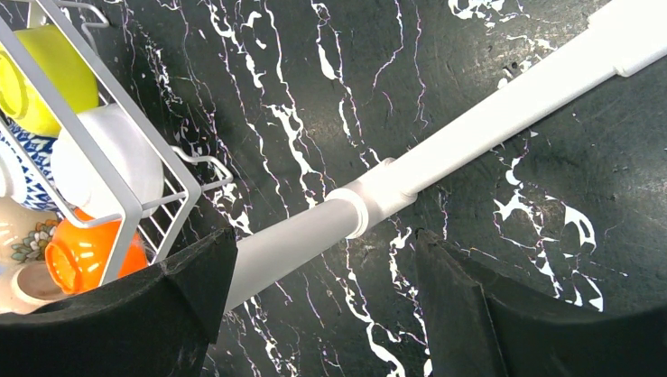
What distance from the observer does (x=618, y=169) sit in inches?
7.98

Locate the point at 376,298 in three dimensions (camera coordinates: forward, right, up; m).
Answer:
(0.313, 0.035, -0.089)

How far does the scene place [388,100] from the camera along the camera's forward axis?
10.44 inches

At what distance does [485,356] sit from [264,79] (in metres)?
0.286

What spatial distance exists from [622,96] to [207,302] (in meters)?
0.216

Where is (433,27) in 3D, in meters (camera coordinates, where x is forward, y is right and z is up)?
(0.237, 0.061, 0.098)

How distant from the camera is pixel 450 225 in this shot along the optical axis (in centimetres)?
26.3

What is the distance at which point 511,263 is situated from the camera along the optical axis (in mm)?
246

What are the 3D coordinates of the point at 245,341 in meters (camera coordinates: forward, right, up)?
(0.425, -0.095, -0.166)

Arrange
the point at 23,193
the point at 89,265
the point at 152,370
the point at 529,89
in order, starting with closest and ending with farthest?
the point at 152,370, the point at 529,89, the point at 89,265, the point at 23,193

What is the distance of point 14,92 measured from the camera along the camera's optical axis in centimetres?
35.5

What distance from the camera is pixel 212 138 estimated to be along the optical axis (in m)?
0.372

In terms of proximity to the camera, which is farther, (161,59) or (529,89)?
(161,59)

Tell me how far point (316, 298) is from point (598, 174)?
23.9 centimetres

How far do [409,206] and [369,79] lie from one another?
0.093 m

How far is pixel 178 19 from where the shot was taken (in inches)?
14.06

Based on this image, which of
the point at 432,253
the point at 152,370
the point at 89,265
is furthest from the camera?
the point at 89,265

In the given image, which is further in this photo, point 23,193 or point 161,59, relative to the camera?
point 23,193

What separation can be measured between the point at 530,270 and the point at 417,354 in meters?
0.117

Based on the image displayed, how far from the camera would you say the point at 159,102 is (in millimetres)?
402

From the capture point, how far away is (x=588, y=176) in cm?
21.1

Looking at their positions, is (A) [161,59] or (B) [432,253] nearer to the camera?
(B) [432,253]

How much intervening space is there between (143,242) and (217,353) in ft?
0.518
